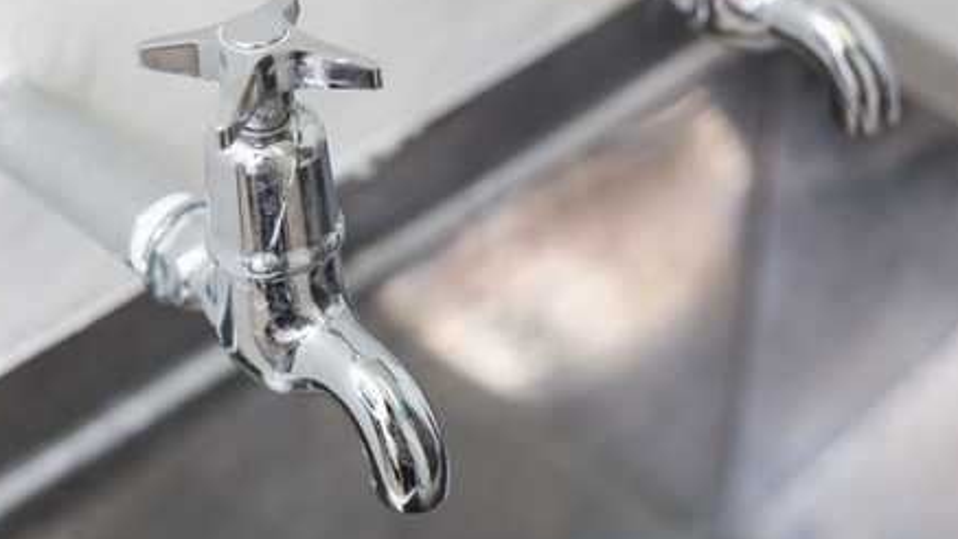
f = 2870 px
[request] What's the depth to the chrome faucet seen at [242, 226]?
[reply] 674 mm
[request] What's the length of the vector from the cross-shaped faucet handle seen at [259, 60] to the faucet spout seen at [336, 369]?
[reply] 79 mm
[request] Tell me how far into the scene the cross-shaped faucet handle seen at [259, 60] sits, measured from the camera.
[reply] 655 mm
[request] What's the camera's distance to the faucet spout seen at [336, 369]?
[reply] 683 mm
[request] whats closer to the camera the point at [49, 386] or the curved spout tip seen at [378, 410]
[reply] the curved spout tip seen at [378, 410]
[request] depth from camera for the point at [226, 515]
[reply] 887 mm
[request] Can you tell how far the metal pipe seen at [69, 163] is from the camera?
[reply] 743 mm
[request] distance from camera to the point at [430, 189]?
[reply] 916 mm
